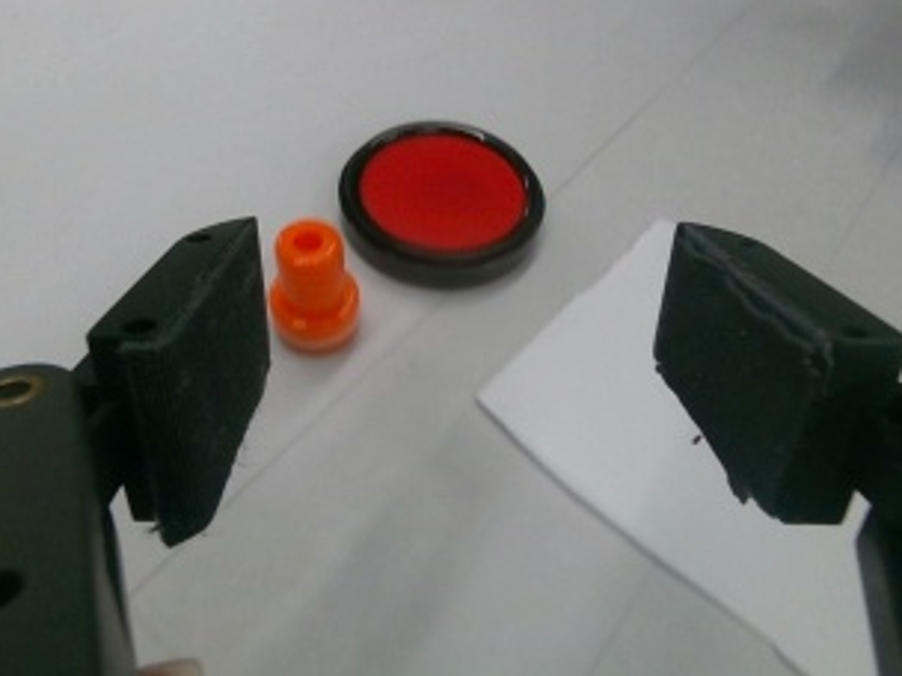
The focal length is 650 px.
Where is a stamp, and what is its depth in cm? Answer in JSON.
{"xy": [313, 286], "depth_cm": 17.0}
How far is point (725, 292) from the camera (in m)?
0.095
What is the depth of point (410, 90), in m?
0.263
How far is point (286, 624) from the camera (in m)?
0.146
